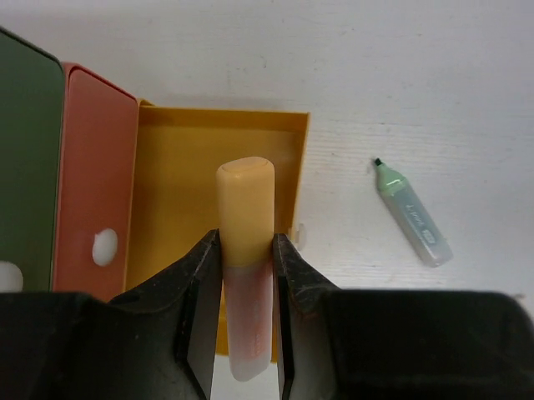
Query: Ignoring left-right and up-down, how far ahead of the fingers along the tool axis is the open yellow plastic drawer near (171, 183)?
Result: 118 millimetres.
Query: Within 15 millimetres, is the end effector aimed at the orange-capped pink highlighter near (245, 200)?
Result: No.
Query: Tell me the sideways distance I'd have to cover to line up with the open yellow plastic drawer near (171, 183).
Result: 76 millimetres left.
